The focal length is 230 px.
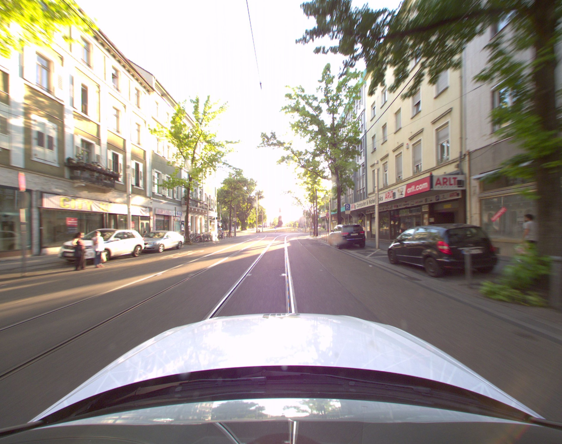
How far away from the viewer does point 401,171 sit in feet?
62.5

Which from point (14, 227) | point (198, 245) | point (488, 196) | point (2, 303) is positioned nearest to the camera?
point (2, 303)

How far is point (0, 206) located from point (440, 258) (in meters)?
20.0

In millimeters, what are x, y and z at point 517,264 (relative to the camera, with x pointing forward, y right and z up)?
(4669, 4770, -853)

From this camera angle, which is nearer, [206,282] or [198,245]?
[206,282]

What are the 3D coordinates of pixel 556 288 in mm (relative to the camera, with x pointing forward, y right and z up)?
(4506, 5360, -1286)

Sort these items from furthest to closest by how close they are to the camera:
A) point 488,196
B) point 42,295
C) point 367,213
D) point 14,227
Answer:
point 367,213, point 14,227, point 488,196, point 42,295

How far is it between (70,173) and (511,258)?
828 inches

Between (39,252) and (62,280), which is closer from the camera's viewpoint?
(62,280)

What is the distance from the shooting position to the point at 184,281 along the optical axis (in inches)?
261

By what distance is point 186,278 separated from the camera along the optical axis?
710 cm

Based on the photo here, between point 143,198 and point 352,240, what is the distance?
63.3 ft

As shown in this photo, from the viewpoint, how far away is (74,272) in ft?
28.3

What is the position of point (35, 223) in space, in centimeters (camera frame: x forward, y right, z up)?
(1218, -1325, -11)

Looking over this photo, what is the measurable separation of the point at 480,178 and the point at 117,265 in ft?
45.0

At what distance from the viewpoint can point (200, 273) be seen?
7744 millimetres

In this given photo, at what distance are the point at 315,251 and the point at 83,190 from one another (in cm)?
1592

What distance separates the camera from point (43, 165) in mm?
12876

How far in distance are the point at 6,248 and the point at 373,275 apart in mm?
17659

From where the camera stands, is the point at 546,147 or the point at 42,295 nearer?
the point at 546,147

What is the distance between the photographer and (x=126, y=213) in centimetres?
1898

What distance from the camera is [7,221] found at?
11.9m

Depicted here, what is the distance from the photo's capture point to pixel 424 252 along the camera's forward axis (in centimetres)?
738
